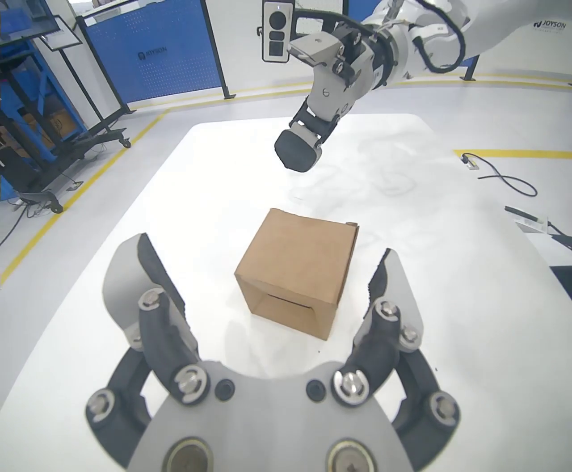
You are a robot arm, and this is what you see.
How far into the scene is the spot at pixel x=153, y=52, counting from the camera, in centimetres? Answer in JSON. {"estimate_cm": 244.2}
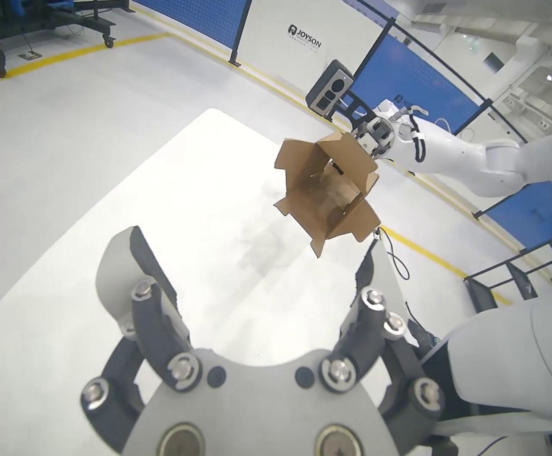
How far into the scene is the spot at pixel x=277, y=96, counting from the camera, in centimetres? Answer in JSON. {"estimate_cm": 256.6}
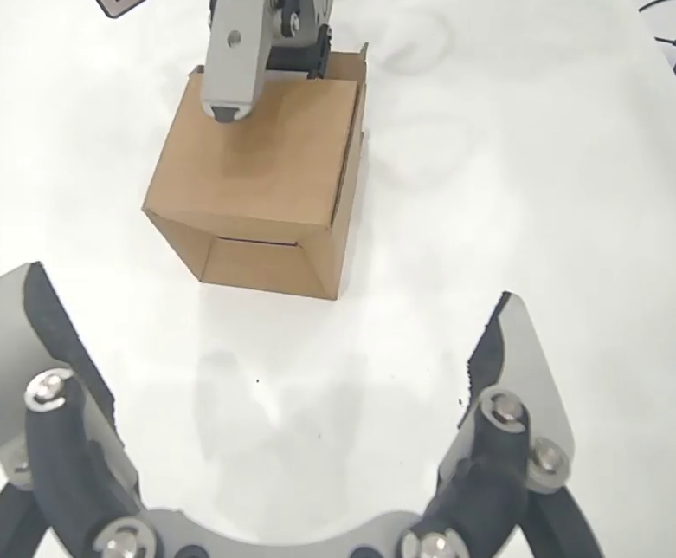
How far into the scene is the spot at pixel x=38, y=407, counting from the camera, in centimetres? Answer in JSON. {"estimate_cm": 6.5}
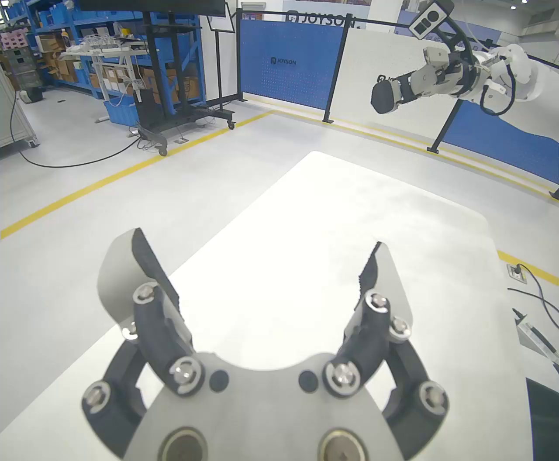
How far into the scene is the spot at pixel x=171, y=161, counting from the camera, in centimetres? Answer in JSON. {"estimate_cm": 186.8}
